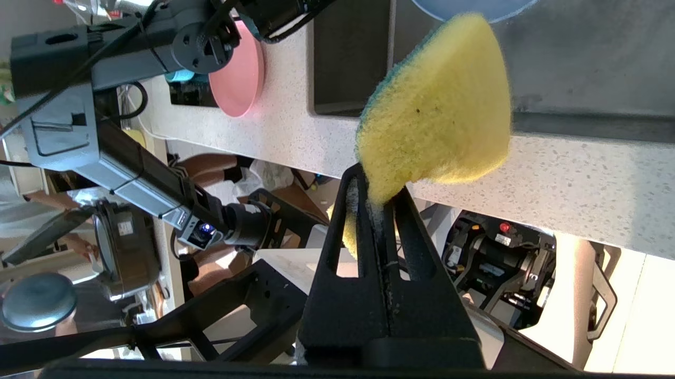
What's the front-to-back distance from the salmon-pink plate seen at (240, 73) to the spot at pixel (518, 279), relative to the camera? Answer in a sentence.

It's 33.2 centimetres deeper.

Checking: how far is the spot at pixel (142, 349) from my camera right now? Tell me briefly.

31.5 centimetres, roughly.

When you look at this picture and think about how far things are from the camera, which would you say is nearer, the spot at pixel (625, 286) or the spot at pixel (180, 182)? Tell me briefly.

Should be the spot at pixel (180, 182).

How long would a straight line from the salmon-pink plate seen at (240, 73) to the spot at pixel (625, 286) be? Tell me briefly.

126.0 centimetres

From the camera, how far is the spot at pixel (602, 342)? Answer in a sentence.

The camera is 107.3 centimetres from the spot at pixel (602, 342).

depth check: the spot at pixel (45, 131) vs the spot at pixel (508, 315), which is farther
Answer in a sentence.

The more distant is the spot at pixel (508, 315).

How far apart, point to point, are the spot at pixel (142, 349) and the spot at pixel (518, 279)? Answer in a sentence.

They're about 105.4 centimetres apart.

